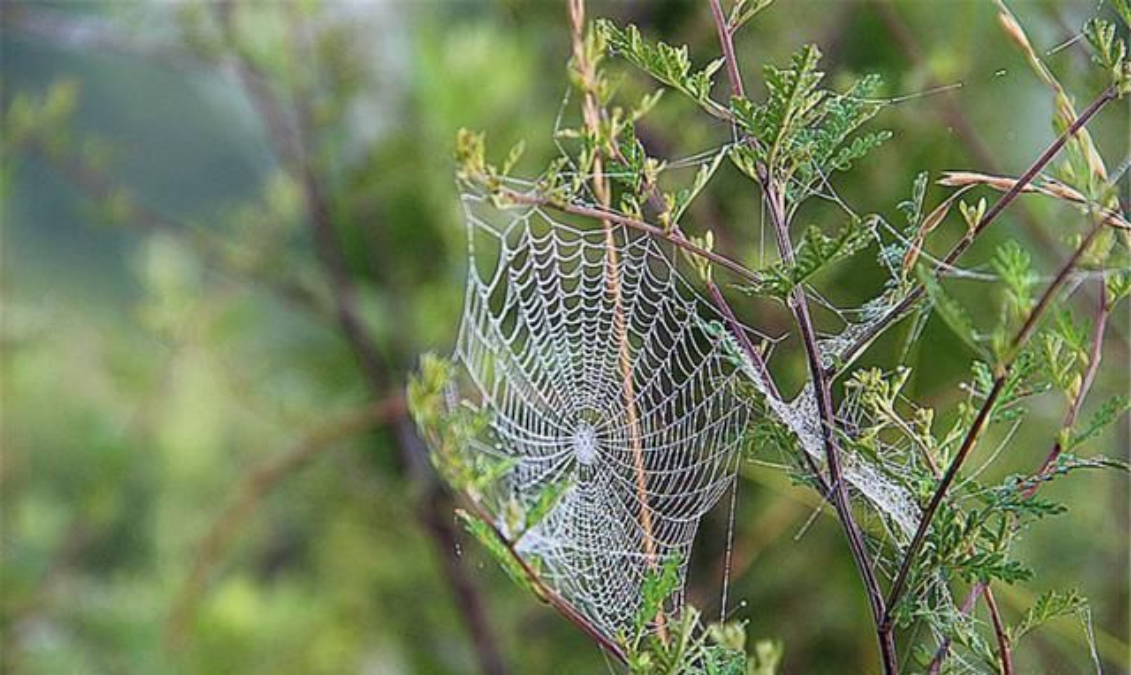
checking depth order, the green leaf @ <661, 62> or the surface at <584, 423> nearer the camera?
Answer: the green leaf @ <661, 62>
For the surface at <587, 453> and the thin twig @ <976, 228>, whose distance to the camera is larger?
Answer: the surface at <587, 453>
Estimate the distance between the camera and the branch @ <983, 417>. (in m)
Answer: 0.762 m
Now determine: the surface at <442, 428> or the surface at <614, 470>, which is farther from the camera?
Answer: the surface at <614, 470>
Distance of the green leaf @ <661, 62> relative to the thin twig @ <976, 228>? (in m)
Answer: 0.131 m
